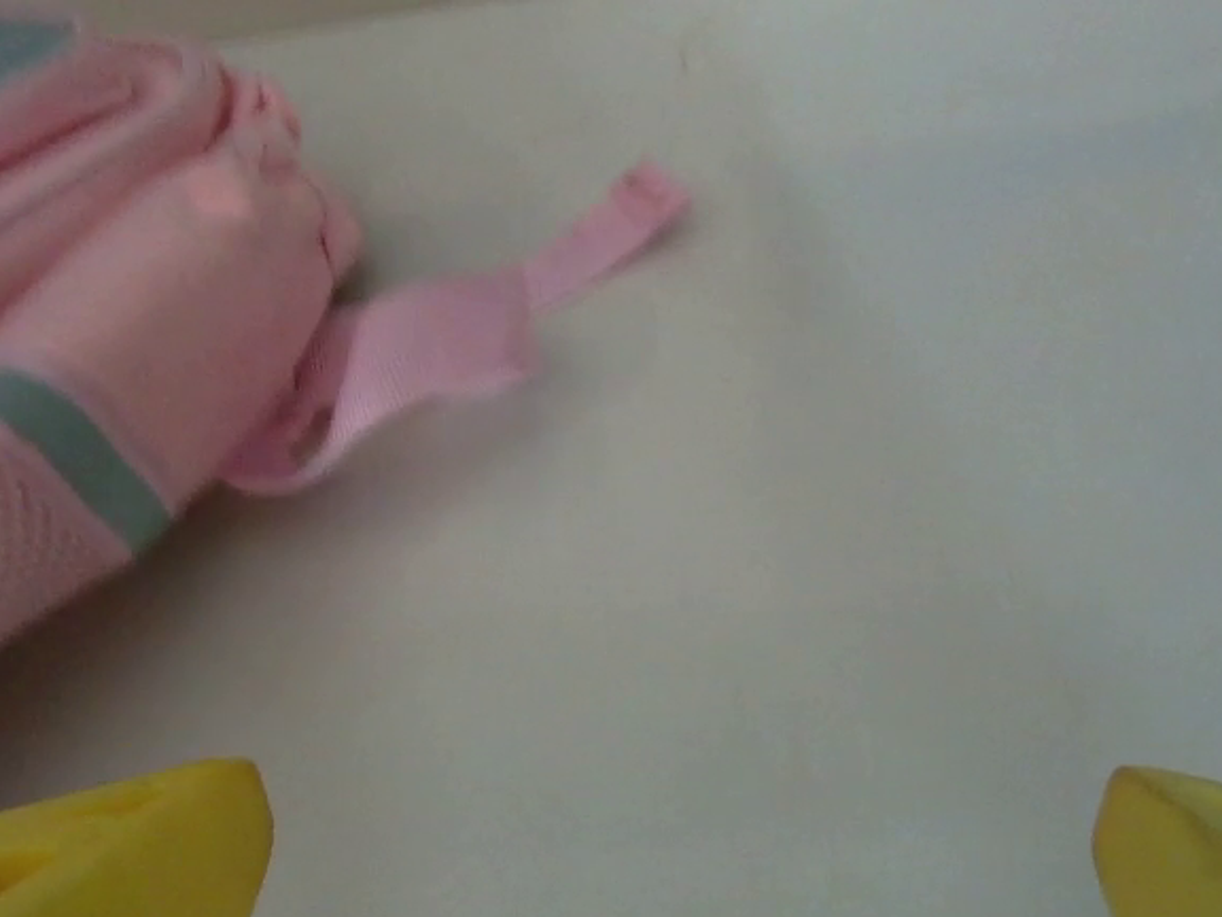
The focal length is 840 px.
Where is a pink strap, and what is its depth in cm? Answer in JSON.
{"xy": [374, 366], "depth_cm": 18.0}
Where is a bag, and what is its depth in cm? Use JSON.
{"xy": [177, 351], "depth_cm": 16.3}
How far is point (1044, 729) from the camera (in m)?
0.146
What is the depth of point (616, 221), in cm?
24.5
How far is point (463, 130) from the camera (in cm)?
29.1
